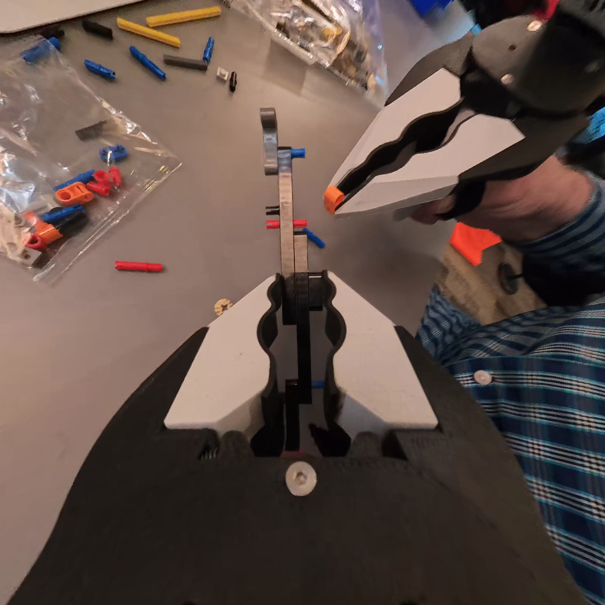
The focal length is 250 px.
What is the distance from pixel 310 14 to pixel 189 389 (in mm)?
372

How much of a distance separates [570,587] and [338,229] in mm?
231

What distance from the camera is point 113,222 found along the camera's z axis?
153 mm

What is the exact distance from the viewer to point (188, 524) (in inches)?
1.71

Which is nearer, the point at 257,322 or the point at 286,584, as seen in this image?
the point at 286,584

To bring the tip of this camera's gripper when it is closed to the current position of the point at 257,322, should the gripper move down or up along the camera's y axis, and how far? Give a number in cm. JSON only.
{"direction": "down", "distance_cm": 2.3}

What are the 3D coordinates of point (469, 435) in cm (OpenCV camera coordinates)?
(4.0, 3.1, 6.0)

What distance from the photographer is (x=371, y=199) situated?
0.137m

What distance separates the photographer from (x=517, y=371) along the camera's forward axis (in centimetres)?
17.2

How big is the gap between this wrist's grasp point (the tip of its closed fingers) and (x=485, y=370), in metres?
0.157

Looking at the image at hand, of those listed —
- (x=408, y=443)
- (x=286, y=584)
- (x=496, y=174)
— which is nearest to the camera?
(x=286, y=584)

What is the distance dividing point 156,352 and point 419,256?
275 millimetres

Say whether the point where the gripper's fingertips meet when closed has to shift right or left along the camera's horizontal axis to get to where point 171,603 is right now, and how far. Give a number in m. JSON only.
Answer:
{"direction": "left", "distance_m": 0.019}

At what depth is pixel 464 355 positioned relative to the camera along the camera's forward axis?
21.8 cm

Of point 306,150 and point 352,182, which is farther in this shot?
point 306,150

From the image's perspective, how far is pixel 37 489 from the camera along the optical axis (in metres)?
0.117

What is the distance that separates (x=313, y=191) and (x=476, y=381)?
207 mm

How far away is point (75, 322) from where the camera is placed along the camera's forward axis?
13.6cm

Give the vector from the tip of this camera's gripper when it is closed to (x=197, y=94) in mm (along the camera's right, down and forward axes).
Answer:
(-82, -146, 45)

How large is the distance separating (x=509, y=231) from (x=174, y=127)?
0.293 m

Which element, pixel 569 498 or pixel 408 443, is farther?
pixel 569 498

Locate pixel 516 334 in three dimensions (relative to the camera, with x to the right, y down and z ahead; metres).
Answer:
(0.183, 0.027, 0.216)

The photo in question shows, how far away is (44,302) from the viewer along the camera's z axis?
131mm

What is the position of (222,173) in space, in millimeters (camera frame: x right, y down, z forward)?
(-61, -98, 194)

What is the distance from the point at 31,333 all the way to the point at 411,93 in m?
0.241

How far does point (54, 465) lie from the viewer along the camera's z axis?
12.2 centimetres

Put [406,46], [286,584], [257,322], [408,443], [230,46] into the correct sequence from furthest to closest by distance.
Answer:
[406,46]
[230,46]
[257,322]
[408,443]
[286,584]
